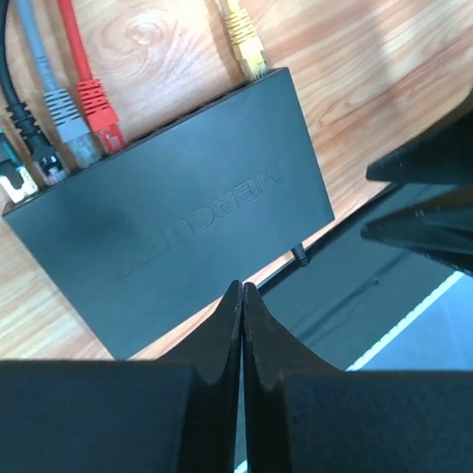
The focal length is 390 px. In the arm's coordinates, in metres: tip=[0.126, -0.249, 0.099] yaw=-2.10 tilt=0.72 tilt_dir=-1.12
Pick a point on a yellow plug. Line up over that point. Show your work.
Yellow plug: pixel (248, 49)
Going straight down, the gripper lands at: (187, 244)
Offset right in the picture ≈ 0.041 m
Offset up in the picture ≈ 0.102 m
Picture right, in the arm's axes = (cos(yaw), sin(yaw)) = (cos(-2.10), sin(-2.10)) = (-0.505, -0.863)
Picture up, in the arm's axes = (-sin(yaw), cos(yaw)) = (0.863, -0.505)
Move = offset right * picture right + offset up * picture up = 0.041 * (-0.505, -0.863) + 0.102 * (0.863, -0.505) = (0.067, -0.087) m
Target = tip + move = (0.126, -0.249) + (0.067, -0.087) = (0.193, -0.336) m
Distance to move = sqrt(0.067^2 + (-0.087)^2) = 0.110 m
Lined up before moving (within 0.02 m)? 0.110 >= 0.02, so no
